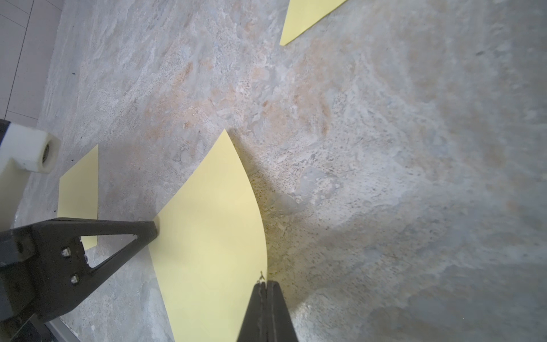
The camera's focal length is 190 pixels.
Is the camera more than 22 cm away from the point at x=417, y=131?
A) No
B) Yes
A
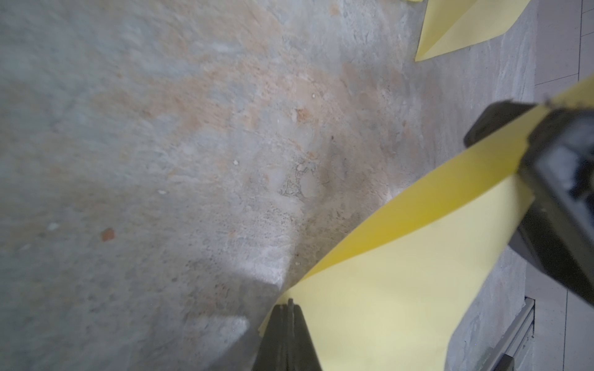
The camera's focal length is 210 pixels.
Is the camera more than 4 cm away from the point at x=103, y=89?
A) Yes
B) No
A
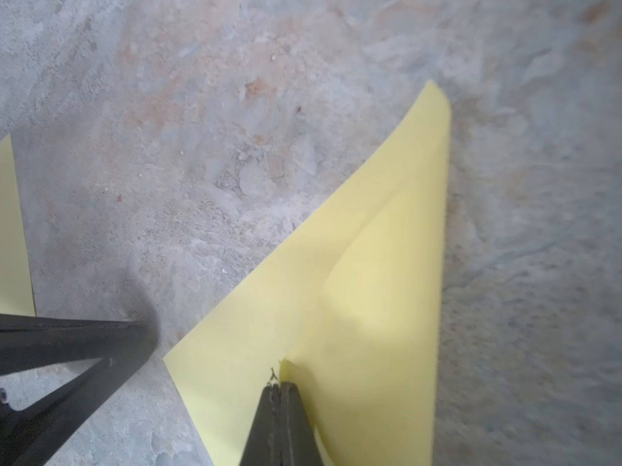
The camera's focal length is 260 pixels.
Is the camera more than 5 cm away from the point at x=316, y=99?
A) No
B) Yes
B
